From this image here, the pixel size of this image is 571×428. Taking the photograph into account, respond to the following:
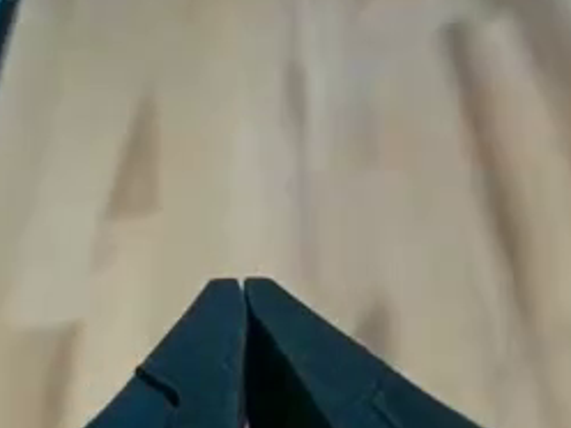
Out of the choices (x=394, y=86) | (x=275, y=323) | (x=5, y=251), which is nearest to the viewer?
(x=275, y=323)

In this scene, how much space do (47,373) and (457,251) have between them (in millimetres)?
223

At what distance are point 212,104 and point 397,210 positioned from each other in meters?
0.144

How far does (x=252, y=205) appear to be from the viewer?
0.434m

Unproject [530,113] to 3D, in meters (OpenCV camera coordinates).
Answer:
(0.138, -0.058, 0.450)

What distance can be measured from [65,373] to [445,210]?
22.0 cm

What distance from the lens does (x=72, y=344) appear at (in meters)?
0.393

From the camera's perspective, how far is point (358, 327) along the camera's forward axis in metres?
0.382

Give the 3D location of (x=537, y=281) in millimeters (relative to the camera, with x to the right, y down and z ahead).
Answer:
(121, 33, 387)

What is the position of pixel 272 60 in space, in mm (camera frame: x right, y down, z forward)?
(-10, -104, 505)

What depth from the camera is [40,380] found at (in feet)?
1.254

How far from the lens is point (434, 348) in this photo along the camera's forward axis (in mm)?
371

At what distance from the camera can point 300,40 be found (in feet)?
1.688

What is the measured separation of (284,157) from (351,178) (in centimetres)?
4.3

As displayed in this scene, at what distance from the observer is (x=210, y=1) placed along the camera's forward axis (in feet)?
1.811

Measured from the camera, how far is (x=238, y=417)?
68 mm

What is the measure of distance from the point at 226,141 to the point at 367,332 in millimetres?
155

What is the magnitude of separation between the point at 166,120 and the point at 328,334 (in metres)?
0.412

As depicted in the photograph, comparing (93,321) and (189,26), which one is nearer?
(93,321)

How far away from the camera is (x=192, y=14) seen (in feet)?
1.791

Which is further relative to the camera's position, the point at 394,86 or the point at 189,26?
the point at 189,26

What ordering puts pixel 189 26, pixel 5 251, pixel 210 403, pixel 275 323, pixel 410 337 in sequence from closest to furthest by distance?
pixel 210 403 < pixel 275 323 < pixel 410 337 < pixel 5 251 < pixel 189 26
